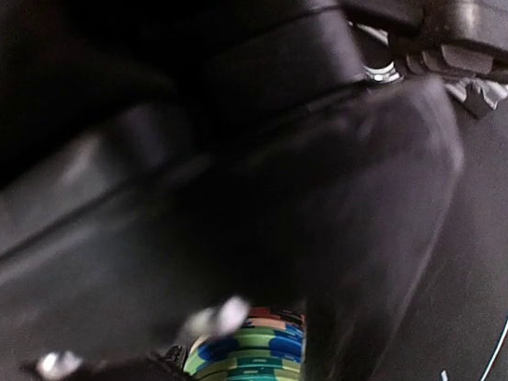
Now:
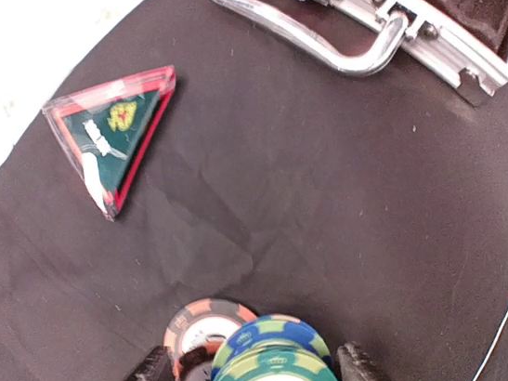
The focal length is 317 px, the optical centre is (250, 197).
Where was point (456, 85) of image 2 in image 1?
[462, 100]
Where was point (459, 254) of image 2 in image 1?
[470, 245]
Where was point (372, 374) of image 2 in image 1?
on the gripper
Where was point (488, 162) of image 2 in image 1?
[491, 167]
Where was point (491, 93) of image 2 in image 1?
[493, 107]
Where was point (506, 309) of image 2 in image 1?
out of view
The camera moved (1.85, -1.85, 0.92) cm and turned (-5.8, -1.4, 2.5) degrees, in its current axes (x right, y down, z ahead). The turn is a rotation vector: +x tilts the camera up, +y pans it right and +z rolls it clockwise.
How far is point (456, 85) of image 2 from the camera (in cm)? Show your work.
In image 1: (462, 100)
Lens distortion: too large to triangulate
Depth: about 12.7 cm
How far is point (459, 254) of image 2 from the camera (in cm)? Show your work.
In image 1: (470, 245)
Lens distortion: too large to triangulate
Depth: about 11.3 cm
